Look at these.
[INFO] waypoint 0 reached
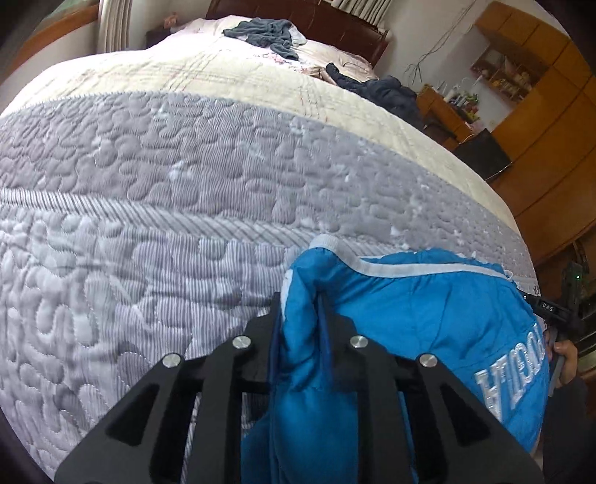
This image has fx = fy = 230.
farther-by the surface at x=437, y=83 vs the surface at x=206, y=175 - 170.7 cm
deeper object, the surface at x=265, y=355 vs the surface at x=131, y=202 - the surface at x=131, y=202
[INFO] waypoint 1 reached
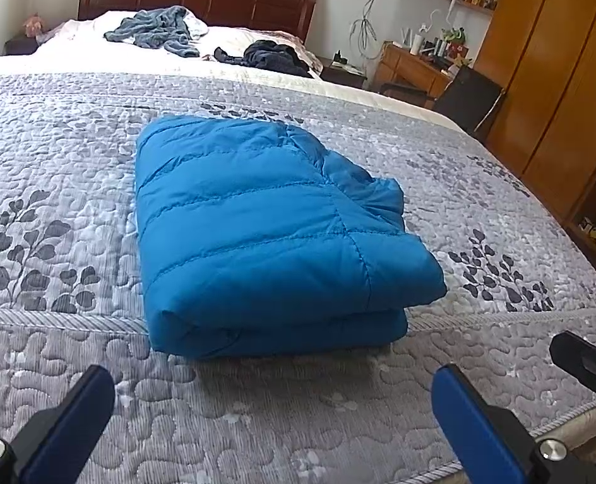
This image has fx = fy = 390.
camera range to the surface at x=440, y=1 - 281.6 cm
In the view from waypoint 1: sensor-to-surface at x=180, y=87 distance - 71.8 cm
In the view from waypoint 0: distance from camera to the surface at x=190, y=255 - 12.3 cm
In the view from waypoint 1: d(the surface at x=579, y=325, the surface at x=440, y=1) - 336.6 cm
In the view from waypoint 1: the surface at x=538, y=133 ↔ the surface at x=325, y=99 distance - 127.2 cm
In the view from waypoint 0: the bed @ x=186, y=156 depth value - 15.5 cm
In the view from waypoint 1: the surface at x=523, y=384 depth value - 36.7 cm
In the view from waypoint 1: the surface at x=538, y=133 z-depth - 153.2 cm
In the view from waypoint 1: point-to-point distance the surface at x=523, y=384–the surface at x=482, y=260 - 21.1 cm
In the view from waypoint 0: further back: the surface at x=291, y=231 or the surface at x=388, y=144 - the surface at x=388, y=144
